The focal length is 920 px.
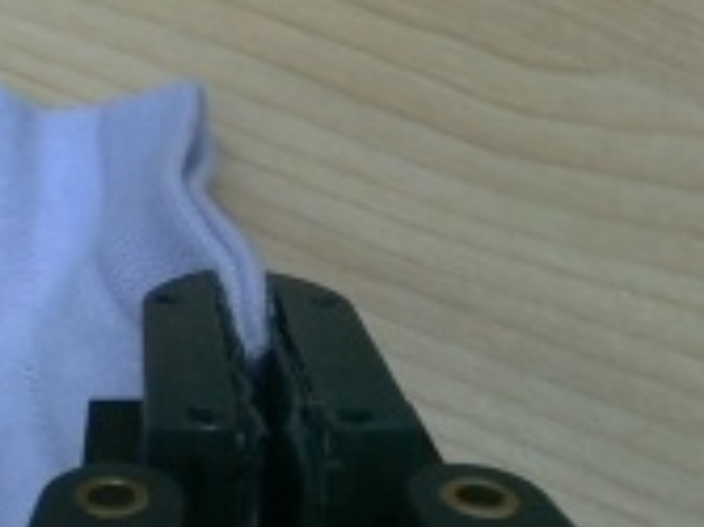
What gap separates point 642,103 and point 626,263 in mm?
30

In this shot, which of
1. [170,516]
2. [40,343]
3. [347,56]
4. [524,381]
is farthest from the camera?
[347,56]

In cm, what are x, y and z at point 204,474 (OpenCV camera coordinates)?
(-1.2, 1.7, 7.4)

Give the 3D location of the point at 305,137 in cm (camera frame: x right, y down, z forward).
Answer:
(-0.8, -2.1, 15.3)

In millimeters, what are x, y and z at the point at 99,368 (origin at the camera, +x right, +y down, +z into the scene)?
(-32, 13, 111)

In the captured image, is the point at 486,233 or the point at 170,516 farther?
the point at 486,233

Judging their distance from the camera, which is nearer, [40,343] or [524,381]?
[40,343]

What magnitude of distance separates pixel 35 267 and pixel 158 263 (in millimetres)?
18

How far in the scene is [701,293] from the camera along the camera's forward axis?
0.151 metres

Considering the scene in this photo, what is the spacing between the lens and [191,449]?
0.242 ft

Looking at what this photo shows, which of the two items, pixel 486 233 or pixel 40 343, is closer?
pixel 40 343

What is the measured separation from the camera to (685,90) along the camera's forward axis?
0.167 metres

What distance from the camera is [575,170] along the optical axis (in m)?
0.157

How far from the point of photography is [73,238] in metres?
0.124

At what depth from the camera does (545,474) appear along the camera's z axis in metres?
0.135

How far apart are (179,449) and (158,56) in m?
0.099

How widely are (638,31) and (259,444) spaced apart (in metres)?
0.115

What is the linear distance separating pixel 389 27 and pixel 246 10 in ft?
0.082

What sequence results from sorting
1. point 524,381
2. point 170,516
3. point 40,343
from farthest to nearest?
point 524,381
point 40,343
point 170,516

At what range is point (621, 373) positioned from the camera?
0.469 ft

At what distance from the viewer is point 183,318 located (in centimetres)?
9.3

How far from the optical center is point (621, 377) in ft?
0.468

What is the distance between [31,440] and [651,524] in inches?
3.32
